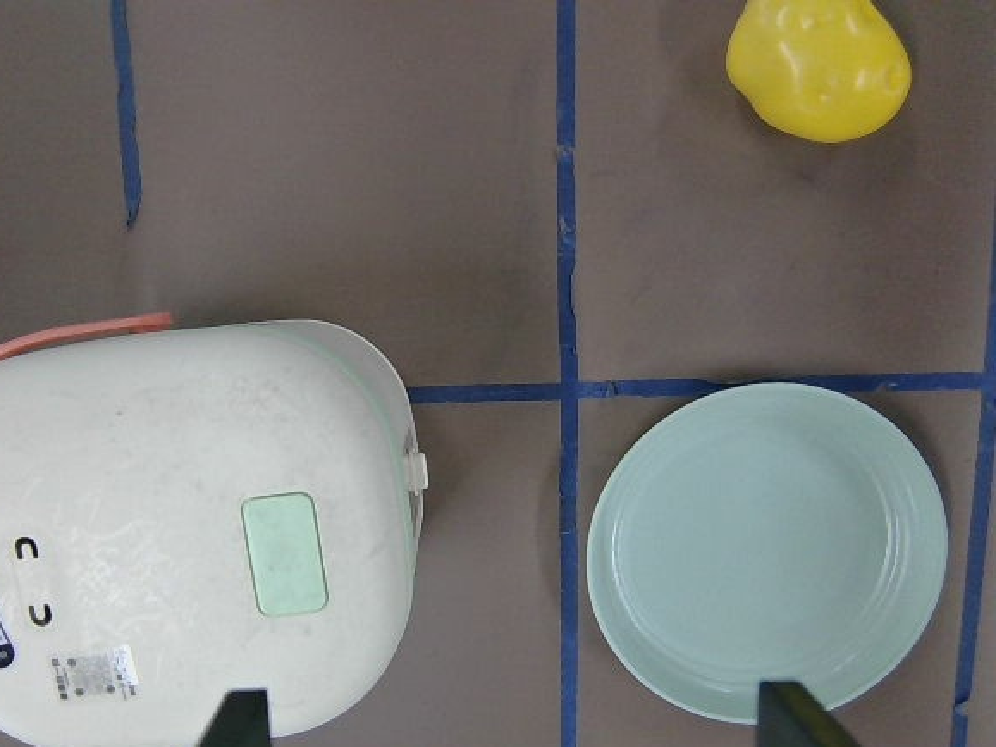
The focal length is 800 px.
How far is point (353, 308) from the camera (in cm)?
45.5
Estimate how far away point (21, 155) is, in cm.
44.8
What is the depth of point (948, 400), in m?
0.454
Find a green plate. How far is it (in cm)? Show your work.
Pixel: (768, 537)
Endpoints: (589, 584), (944, 517)
Span in the image = √((944 − 589)² + (584 − 517)²) = 361 px
Actual span ≈ 20.5 cm
Distance from the camera = focal length × actual span ÷ span in the image = 800 × 20.5 ÷ 361 = 45.4 cm
